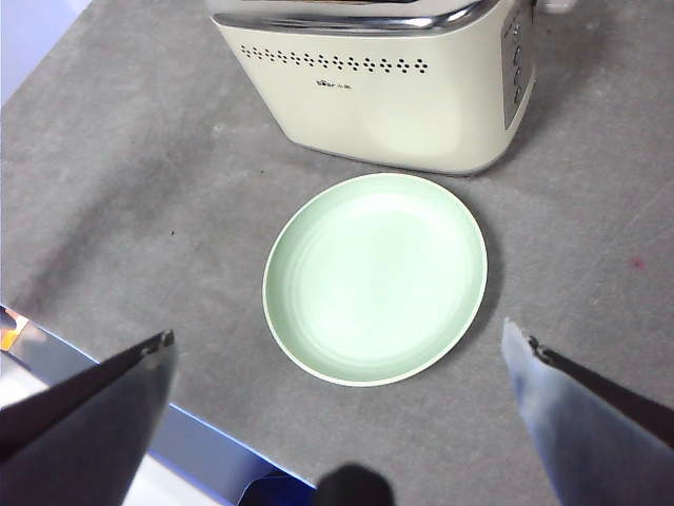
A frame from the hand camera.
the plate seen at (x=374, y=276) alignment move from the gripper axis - Right: 2.7 cm, down: 10.2 cm.
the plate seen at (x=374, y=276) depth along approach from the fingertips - 27.2 cm.
